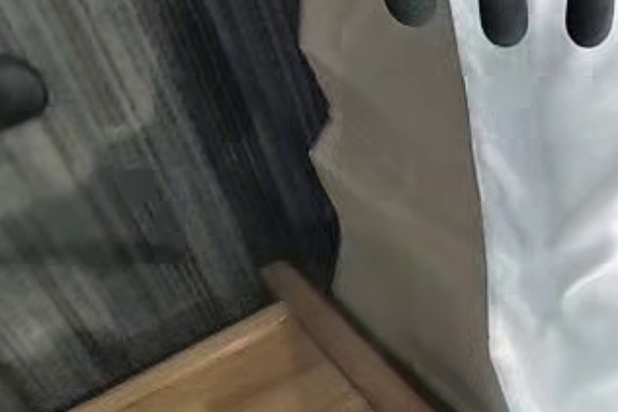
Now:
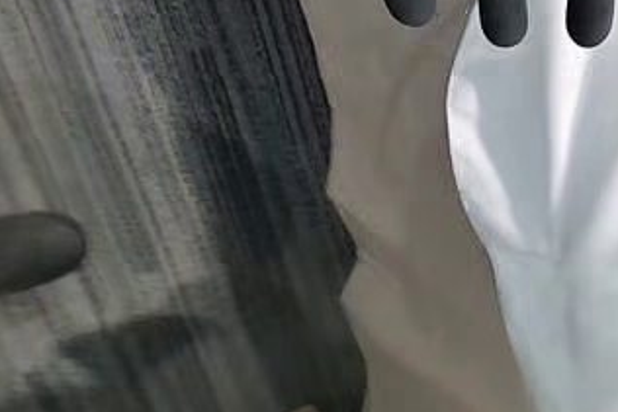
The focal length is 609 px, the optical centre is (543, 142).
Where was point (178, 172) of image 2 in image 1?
[138, 24]
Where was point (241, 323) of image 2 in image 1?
[212, 178]
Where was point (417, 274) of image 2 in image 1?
[390, 124]
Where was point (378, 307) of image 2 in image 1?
[351, 159]
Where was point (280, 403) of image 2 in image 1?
[254, 252]
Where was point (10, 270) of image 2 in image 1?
out of view
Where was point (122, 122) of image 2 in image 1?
out of view
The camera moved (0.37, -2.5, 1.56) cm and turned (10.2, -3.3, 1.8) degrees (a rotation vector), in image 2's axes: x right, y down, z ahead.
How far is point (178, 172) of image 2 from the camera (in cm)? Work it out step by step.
In image 1: (138, 24)
Lens distortion: small
Corrected for the turn = (138, 24) rotated by (-10.2, 3.3, -1.8) degrees = (191, 148)
Disparity in y = 148 - 172 = -24 px
Pixels from centre = 148 - 142 = 6 px
Depth = (focal length · move down - pixels from centre · move ahead) / disparity = (609 · (-2.5) - 6 · 1.56) / (-24) = (-1522.5 - 9.36) / (-24) = -1531.86 / (-24) = 63.8 cm
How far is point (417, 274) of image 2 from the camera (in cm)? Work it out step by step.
In image 1: (390, 124)
Lens distortion: small
Corrected for the turn = (390, 124) rotated by (-10.2, 3.3, -1.8) degrees = (427, 237)
Disparity in y = 237 - 274 = -37 px
Pixels from centre = 237 - 142 = 95 px
Depth = (focal length · move down - pixels from centre · move ahead) / disparity = (609 · (-2.5) - 95 · 1.56) / (-37) = (-1522.5 - 148.2) / (-37) = -1670.7 / (-37) = 45.2 cm
